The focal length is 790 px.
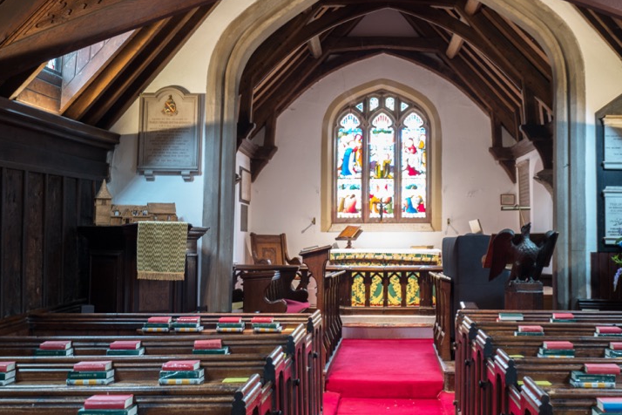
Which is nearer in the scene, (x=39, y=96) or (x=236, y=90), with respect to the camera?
(x=39, y=96)

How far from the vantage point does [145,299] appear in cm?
647

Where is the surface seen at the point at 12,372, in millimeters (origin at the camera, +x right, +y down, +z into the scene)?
(-1295, 714, 3636)

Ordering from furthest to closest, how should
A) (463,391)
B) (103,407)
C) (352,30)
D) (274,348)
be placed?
(352,30) → (463,391) → (274,348) → (103,407)

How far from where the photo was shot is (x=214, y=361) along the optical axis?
12.2ft

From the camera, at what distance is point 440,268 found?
10.5 m

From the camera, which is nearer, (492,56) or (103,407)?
(103,407)

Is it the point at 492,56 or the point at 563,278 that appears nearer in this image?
the point at 563,278

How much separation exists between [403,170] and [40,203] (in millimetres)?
7996

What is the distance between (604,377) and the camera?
3.27 meters

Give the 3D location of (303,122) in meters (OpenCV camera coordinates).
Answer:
(-0.12, -1.42, 13.13)

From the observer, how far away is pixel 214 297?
24.1 ft

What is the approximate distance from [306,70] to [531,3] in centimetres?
541

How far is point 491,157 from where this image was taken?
12810mm

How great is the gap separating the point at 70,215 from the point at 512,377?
4.39 m

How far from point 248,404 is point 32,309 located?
3.43 m

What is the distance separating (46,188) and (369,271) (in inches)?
201

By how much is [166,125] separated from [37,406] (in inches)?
182

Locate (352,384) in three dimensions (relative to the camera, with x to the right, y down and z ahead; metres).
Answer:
(0.37, 1.54, 7.02)

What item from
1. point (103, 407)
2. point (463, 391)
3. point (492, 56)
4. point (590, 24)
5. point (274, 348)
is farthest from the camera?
point (492, 56)

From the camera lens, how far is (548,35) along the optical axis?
279 inches

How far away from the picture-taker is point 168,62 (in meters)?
7.39

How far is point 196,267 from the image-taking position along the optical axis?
7.18 metres
